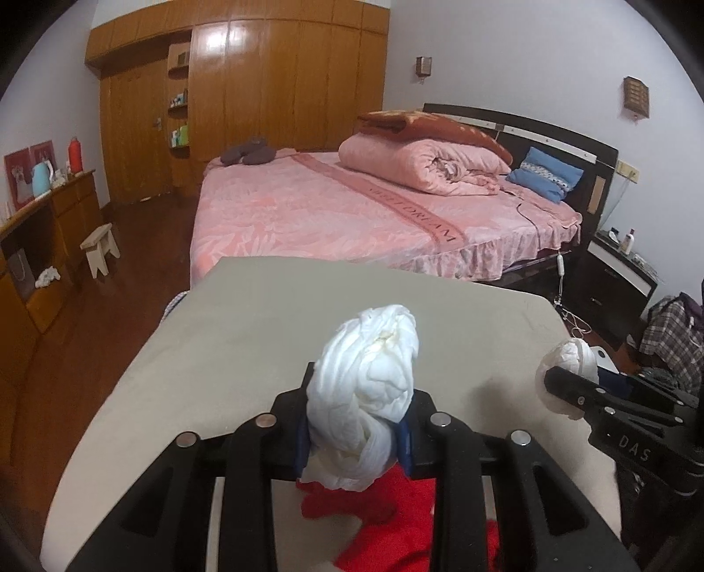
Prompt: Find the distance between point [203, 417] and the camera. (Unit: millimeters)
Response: 195 millimeters, roughly.

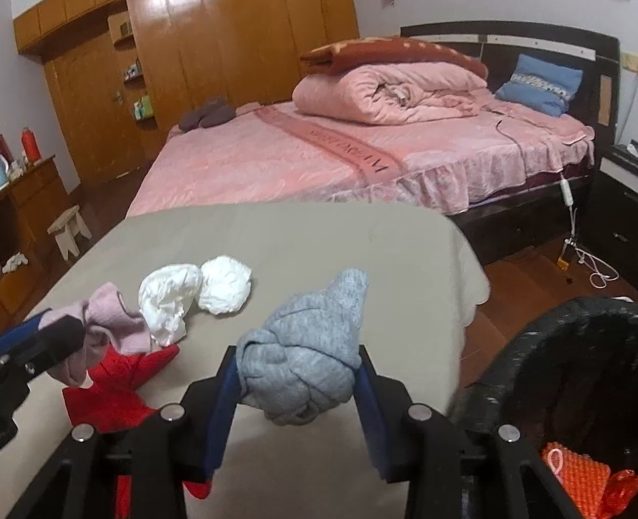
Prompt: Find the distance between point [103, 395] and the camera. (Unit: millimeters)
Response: 192 millimeters, roughly.

